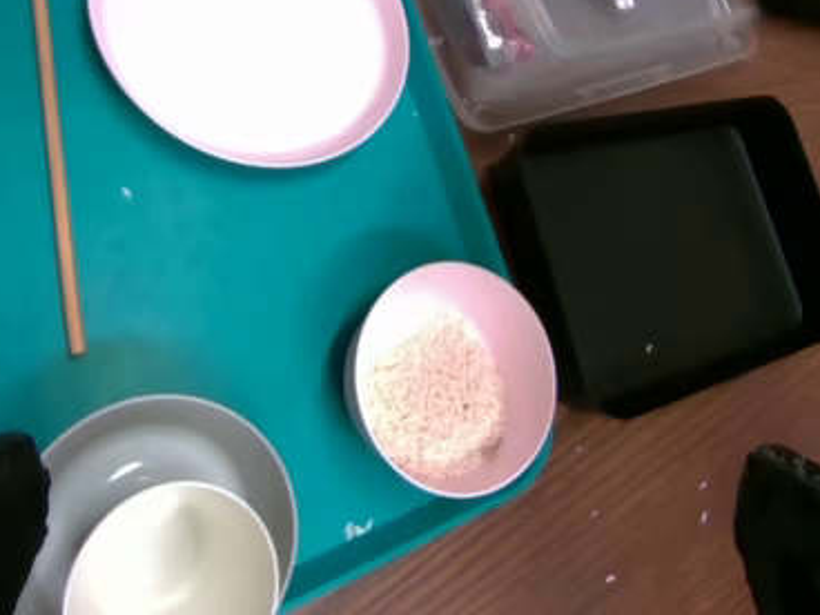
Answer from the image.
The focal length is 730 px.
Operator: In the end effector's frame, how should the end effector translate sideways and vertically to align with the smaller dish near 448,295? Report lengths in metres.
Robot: Right: 0.031 m; down: 0.152 m
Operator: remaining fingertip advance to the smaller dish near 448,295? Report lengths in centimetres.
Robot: About 28.4 cm
